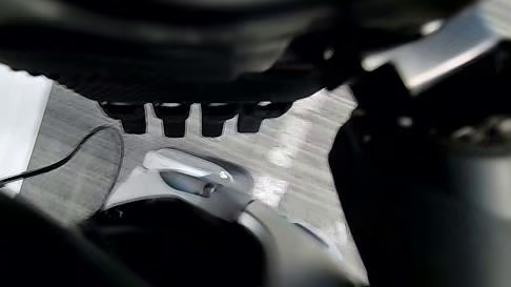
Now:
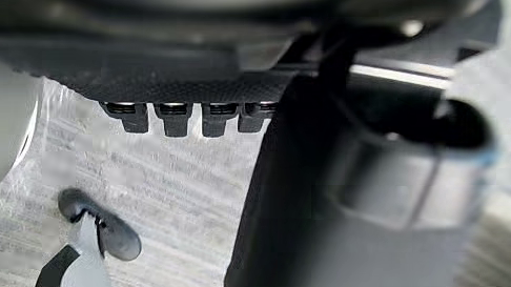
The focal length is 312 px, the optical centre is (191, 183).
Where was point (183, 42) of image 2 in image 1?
on the gripper
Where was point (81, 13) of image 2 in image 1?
on the gripper
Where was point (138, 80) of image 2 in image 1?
on the gripper
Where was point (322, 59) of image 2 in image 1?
on the gripper
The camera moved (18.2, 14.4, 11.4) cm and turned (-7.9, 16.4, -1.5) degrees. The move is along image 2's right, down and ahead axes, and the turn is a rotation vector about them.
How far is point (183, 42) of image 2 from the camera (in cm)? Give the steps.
In image 1: it moves with the camera, so can't triangulate
Estimated depth ≈ 4.5 cm
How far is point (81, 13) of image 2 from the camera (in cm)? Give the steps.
In image 1: it moves with the camera, so can't triangulate
Estimated depth ≈ 4.1 cm
